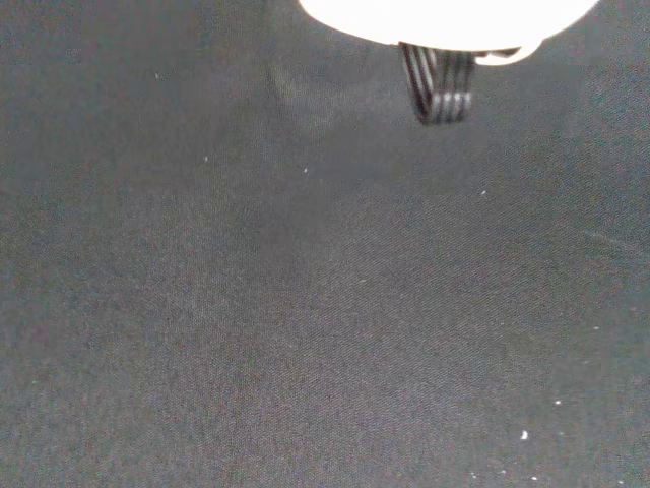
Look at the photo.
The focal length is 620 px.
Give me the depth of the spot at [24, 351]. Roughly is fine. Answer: 0.22 meters
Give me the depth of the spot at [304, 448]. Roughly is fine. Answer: 0.23 meters
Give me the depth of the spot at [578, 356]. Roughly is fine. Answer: 0.23 meters
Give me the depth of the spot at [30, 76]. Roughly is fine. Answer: 0.22 meters
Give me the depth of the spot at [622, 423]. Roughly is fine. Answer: 0.23 meters
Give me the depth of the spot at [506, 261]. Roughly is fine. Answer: 0.23 meters
